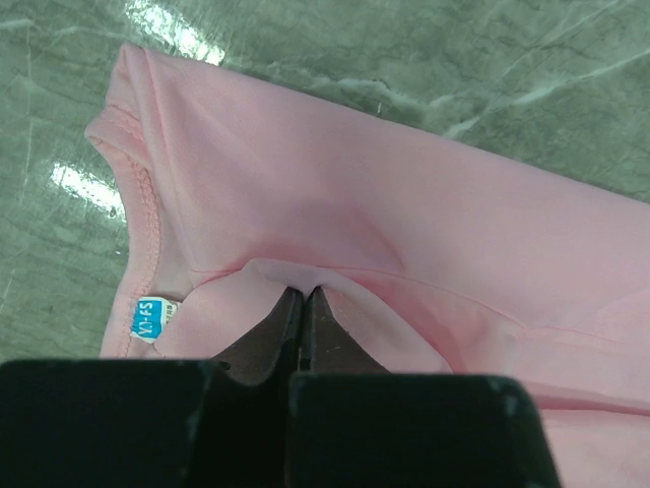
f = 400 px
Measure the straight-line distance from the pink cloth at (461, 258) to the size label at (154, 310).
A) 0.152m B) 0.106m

A) 0.152m

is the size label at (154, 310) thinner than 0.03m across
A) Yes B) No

A) Yes

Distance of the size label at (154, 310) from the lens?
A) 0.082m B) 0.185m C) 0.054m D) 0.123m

B) 0.185m

